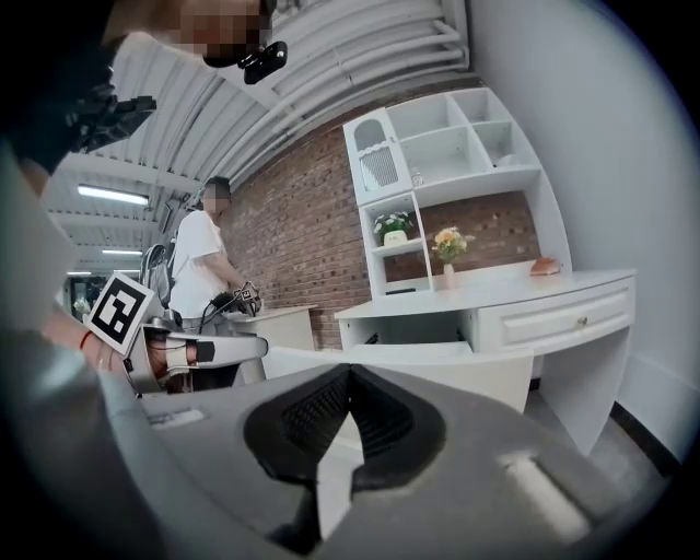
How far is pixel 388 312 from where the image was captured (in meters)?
0.451

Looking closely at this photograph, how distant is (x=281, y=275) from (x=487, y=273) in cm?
161.3

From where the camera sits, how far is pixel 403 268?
1042 millimetres

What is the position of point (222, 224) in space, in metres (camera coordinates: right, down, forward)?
(-2.006, -0.880, 2.131)

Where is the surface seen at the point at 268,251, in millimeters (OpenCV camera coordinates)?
(-859, -313, 1607)

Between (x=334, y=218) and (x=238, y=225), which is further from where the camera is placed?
(x=238, y=225)

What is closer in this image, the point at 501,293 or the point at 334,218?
the point at 501,293

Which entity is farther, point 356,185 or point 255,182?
point 255,182

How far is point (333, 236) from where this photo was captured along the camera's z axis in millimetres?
1274

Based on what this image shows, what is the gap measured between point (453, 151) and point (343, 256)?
3.408 feet

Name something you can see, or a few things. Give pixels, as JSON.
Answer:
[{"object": "drawer", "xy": [438, 365]}]

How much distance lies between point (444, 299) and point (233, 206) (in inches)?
108.08

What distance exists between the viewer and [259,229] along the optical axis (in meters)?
1.676

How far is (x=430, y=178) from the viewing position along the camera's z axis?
0.880 m

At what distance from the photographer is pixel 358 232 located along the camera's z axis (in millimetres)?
1186

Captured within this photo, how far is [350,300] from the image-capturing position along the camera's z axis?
1220 mm

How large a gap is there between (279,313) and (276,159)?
5.946 ft

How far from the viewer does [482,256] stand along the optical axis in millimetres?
832
